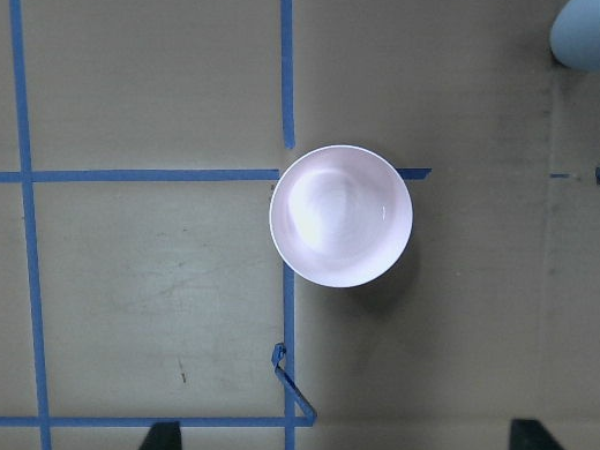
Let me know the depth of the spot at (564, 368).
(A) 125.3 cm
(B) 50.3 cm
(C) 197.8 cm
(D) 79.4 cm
B
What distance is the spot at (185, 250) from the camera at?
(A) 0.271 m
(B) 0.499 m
B
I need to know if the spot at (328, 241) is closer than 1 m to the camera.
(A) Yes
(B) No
A
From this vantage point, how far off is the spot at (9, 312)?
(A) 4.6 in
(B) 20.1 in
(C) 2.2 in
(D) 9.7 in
B
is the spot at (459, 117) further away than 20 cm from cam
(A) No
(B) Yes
B
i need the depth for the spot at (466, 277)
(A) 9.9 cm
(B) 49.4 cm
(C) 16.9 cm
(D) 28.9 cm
B
